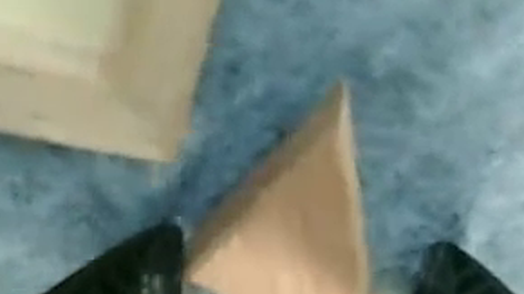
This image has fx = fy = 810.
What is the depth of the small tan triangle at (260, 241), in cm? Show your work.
True span ≈ 2.3 cm
Opposite edges: (189, 249), (363, 230)
Apparent span = √((363 - 189)² + (249 - 230)²) = 175 px
Depth = focal length · true span / apparent span = 810 · 2.3 / 175 = 10.6 cm
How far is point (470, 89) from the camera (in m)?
0.10
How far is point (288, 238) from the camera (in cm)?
10.5
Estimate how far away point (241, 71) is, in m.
0.10
